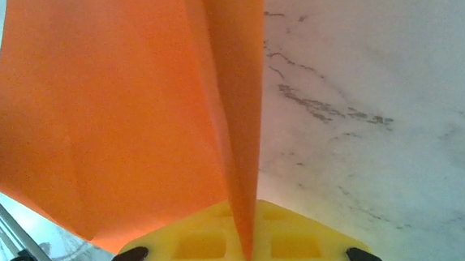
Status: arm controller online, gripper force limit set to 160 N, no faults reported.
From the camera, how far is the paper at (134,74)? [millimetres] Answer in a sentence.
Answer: It's roughly 118 mm from the lens.
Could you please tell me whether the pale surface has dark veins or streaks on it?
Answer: Yes, there are dark vein-like streaks on the pale surface.
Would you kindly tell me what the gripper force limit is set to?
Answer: The gripper force limit is set to 160 N.
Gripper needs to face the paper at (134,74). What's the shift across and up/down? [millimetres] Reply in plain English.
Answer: 42 mm to the left and 28 mm up, then it's aligned.
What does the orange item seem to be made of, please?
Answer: It seems to be made of paper.
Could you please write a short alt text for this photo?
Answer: A yellow gripper holds a creased orange sheet above a pale marble-patterned surface.
